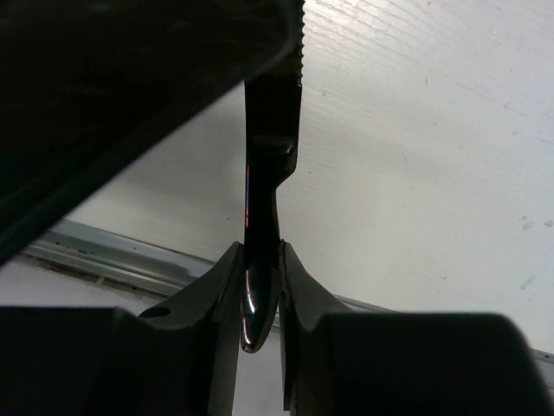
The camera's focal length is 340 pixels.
(1) What depth does the camera see pixel (517, 343) at?
Solution: 1.3 inches
(2) Pixel (466, 284) to pixel (96, 152), how far?
Solution: 11.2 inches
(3) How far is pixel (315, 61) from me, looking through this camera?
Solution: 7.6 inches
(4) what depth is pixel (305, 258) at
Solution: 9.8 inches
(5) In this picture, how far from the camera is pixel (466, 284)?
Solution: 10.4 inches
(6) Which is further off, pixel (96, 152) or pixel (415, 271)?
Solution: Pixel (415, 271)
